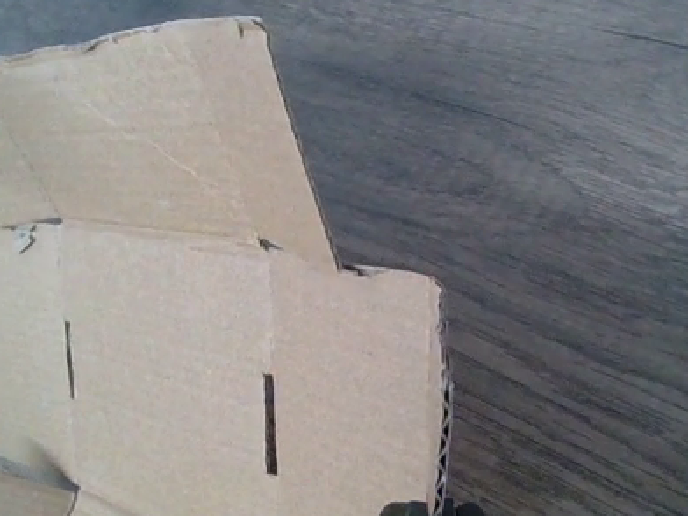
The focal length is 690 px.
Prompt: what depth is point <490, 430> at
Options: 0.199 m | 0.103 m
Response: 0.199 m

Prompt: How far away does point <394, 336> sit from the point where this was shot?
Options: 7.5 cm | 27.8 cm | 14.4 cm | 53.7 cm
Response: 14.4 cm

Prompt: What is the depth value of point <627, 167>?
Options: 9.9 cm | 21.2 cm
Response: 21.2 cm

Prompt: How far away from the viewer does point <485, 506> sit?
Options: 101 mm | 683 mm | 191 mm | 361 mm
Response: 191 mm

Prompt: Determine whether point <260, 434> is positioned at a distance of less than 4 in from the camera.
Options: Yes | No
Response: No

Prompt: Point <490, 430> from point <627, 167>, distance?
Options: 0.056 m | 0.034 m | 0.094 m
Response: 0.094 m

